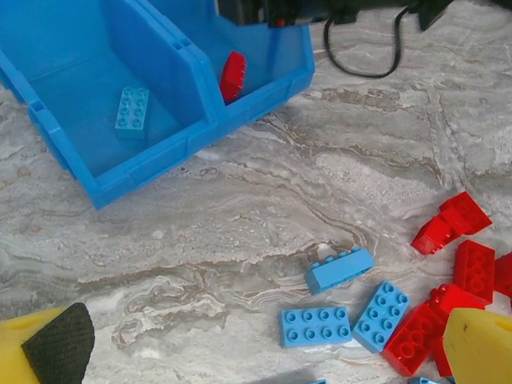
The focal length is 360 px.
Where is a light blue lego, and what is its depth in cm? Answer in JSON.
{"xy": [323, 325], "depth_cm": 33.7}
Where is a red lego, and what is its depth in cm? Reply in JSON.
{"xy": [475, 258], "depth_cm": 39.2}
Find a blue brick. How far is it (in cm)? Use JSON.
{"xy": [372, 328], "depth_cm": 34.2}
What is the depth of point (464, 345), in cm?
8.4
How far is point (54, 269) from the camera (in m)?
0.348
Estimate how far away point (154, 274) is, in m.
0.359
